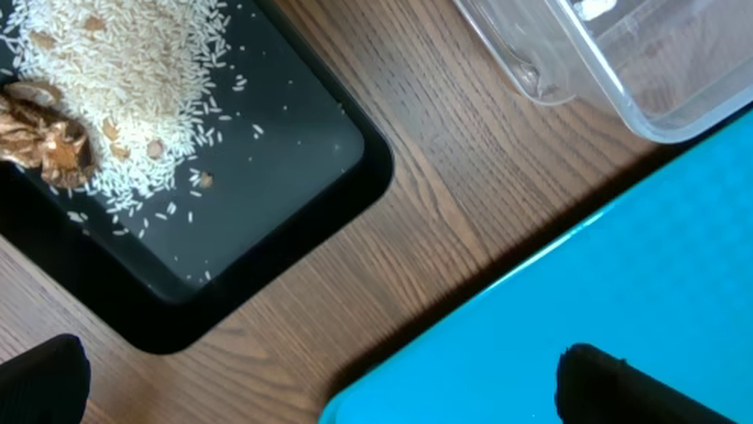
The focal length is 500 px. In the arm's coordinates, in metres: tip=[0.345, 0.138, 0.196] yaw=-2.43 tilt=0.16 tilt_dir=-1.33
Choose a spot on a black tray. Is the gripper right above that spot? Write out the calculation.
Black tray: pixel (301, 178)
Going straight down, the gripper lands at: (300, 139)
Offset right in the picture ≈ 0.000 m
Offset up in the picture ≈ -0.024 m
Picture right, in the arm's axes = (cos(yaw), sin(yaw)) = (cos(-2.43), sin(-2.43)) = (-0.757, -0.653)
Picture up, in the arm's axes = (-sin(yaw), cos(yaw)) = (0.653, -0.757)
Move = offset right × picture right + offset up × picture up = 0.000 × (-0.757, -0.653) + (-0.024) × (0.653, -0.757) = (-0.016, 0.018) m
Goal = tip + move = (0.345, 0.138) + (-0.016, 0.018) = (0.329, 0.156) m
Length of the move = √((-0.016)² + 0.018²) = 0.024 m
Lined up (within 0.02 m)? 0.024 ≥ 0.02, so no
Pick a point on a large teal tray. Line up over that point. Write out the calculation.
Large teal tray: pixel (668, 284)
Going straight down, the gripper lands at: (300, 139)
Offset right in the picture ≈ 0.251 m
Offset up in the picture ≈ -0.103 m
Picture right, in the arm's axes = (cos(yaw), sin(yaw)) = (cos(-2.43), sin(-2.43)) = (-0.757, -0.653)
Picture up, in the arm's axes = (-sin(yaw), cos(yaw)) = (0.653, -0.757)
Move = offset right × picture right + offset up × picture up = 0.251 × (-0.757, -0.653) + (-0.103) × (0.653, -0.757) = (-0.257, -0.086) m
Goal = tip + move = (0.345, 0.138) + (-0.257, -0.086) = (0.088, 0.052) m
Length of the move = √((-0.257)² + (-0.086)²) = 0.271 m
Lined up to begin with (within 0.02 m)? 0.271 ≥ 0.02, so no
